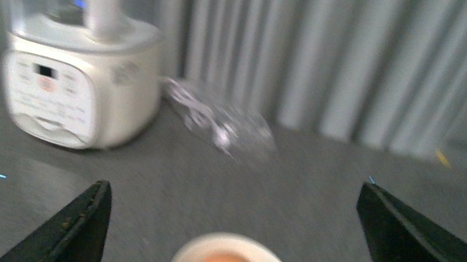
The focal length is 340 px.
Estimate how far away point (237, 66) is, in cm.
69.0
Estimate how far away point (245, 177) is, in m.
0.533
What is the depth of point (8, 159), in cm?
48.9
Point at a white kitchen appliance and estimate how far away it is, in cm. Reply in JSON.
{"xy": [82, 64], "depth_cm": 44.2}
